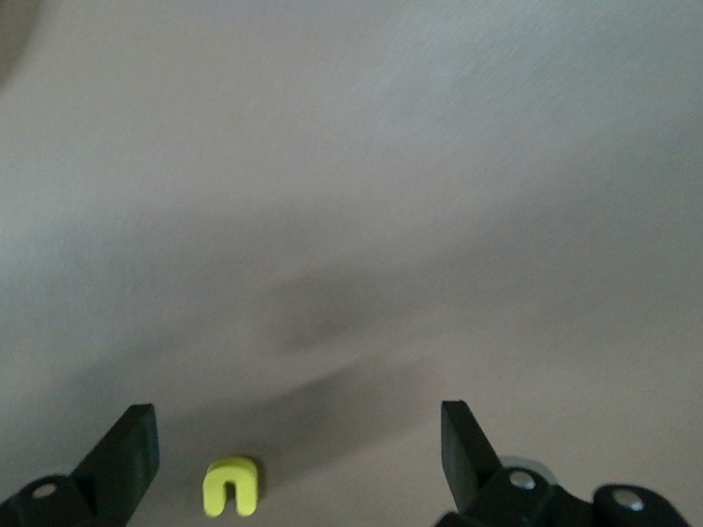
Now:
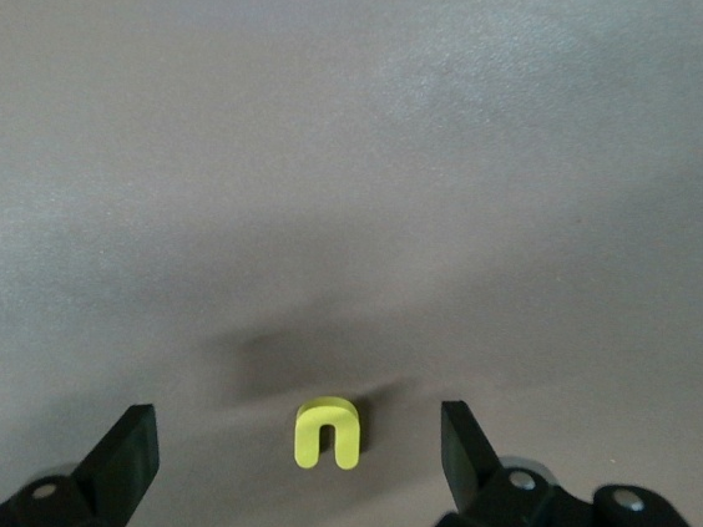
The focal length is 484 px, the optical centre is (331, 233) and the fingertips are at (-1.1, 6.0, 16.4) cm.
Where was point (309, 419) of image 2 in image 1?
[214, 477]
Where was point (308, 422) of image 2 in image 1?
[213, 480]
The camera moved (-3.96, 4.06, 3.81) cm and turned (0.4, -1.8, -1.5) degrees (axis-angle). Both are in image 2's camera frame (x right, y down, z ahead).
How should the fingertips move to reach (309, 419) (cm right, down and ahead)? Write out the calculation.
Match in image 1: (214, 477)
Lens distortion: small
With the camera's turn undone = (214, 477) rotated by (-0.4, 1.8, 1.5) degrees = (223, 477)
Disparity in x = 223 - 309 = -86 px
Pixels from centre = 223 - 331 = -108 px
Depth = (focal length * move right - pixels from centre * move ahead) / disparity = (484 * (-3.96) - (-108) * 3.81) / (-86) = (-1916.64 - (-411.48)) / (-86) = -1505.16 / (-86) = 17.5 cm
Right of the camera = (x - centre x) * depth / focal length = (309 - 331) * 17.5 / 484 = -0.8 cm
Down from the camera = (y - centre y) * depth / focal length = (419 - 233) * 17.5 / 484 = 6.7 cm
Offset = (right, down, depth) - fingertips = (-0.8, 6.7, 17.5) - (-1.1, 6.0, 16.4) = (0.3, 0.7, 1.1) cm
If I closed now, would that point be between the fingertips? maybe
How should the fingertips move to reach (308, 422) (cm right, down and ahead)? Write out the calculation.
Match in image 1: (213, 480)
Lens distortion: small
With the camera's turn undone = (213, 480) rotated by (-0.4, 1.8, 1.5) degrees = (222, 479)
Disparity in x = 222 - 308 = -86 px
Pixels from centre = 222 - 331 = -109 px
Depth = (focal length * move right - pixels from centre * move ahead) / disparity = (484 * (-3.96) - (-109) * 3.81) / (-86) = (-1916.64 - (-415.29)) / (-86) = -1501.35 / (-86) = 17.5 cm
Right of the camera = (x - centre x) * depth / focal length = (308 - 331) * 17.5 / 484 = -0.8 cm
Down from the camera = (y - centre y) * depth / focal length = (422 - 233) * 17.5 / 484 = 6.8 cm
Offset = (right, down, depth) - fingertips = (-0.8, 6.8, 17.5) - (-1.1, 6.0, 16.4) = (0.3, 0.8, 1.1) cm
If I closed now, would that point be between the fingertips? maybe
